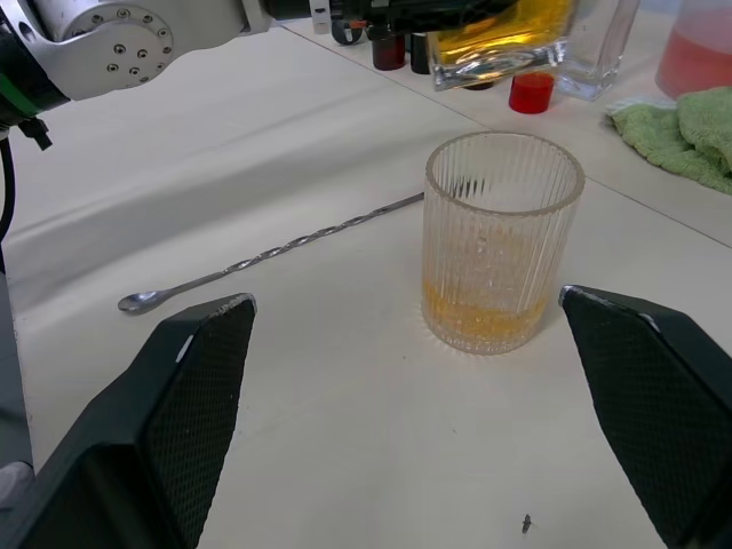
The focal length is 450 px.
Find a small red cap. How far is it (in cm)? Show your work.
Position in the image: (531, 93)
Edge pixels: (510, 89), (552, 96)
Span in the image = sqrt((552 - 510)^2 + (96 - 89)^2) = 43 px
Real span: about 3.9 cm
Distance from the camera = focal length * real span / span in the image = 450 * 3.9 / 43 = 40.8 cm
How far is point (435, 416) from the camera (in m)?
0.22
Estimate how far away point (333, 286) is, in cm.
28.0
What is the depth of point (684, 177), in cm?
33.9
